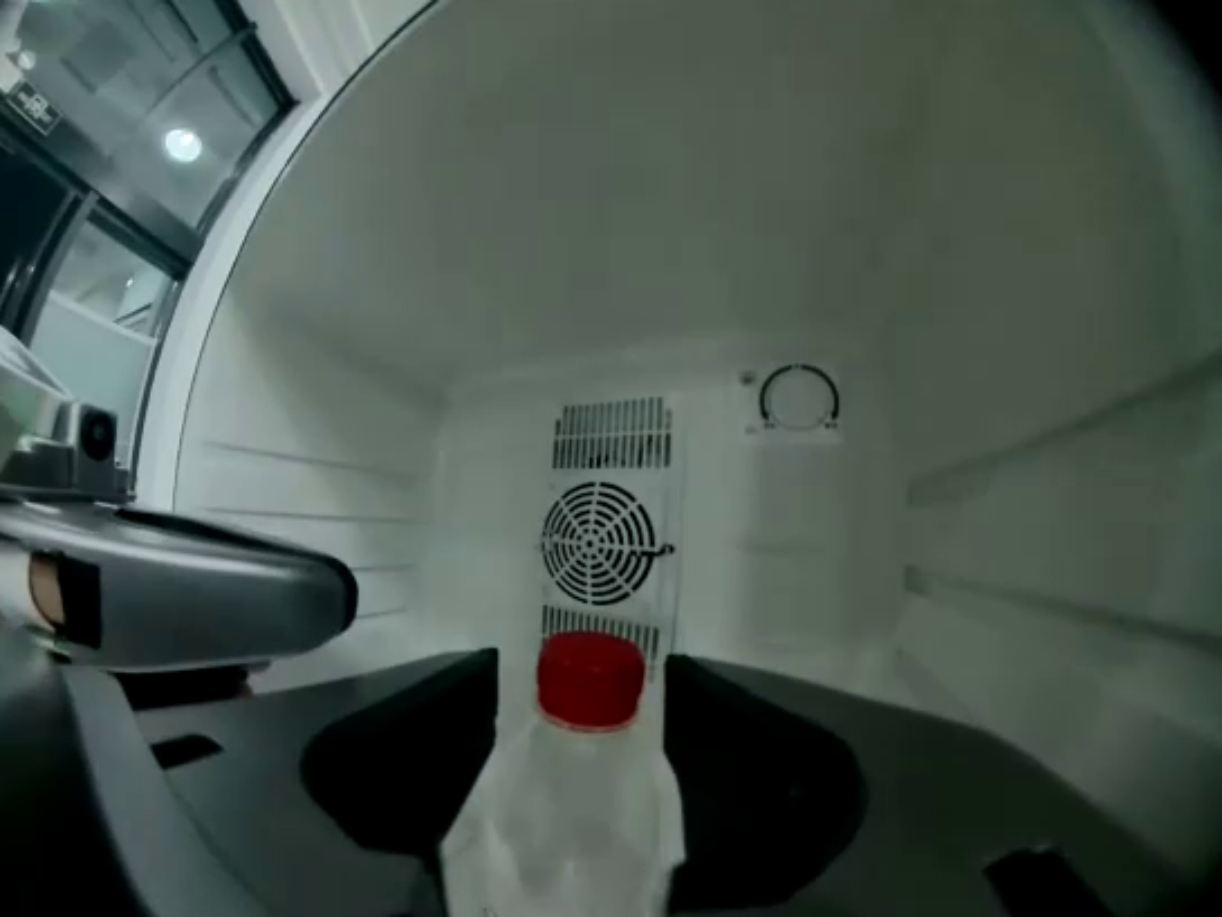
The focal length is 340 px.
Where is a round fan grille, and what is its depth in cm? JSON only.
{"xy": [597, 543], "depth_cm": 20.7}
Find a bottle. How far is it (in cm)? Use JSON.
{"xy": [577, 779], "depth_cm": 19.7}
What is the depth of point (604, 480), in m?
0.22
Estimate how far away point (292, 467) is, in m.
0.19
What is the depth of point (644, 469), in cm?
20.7
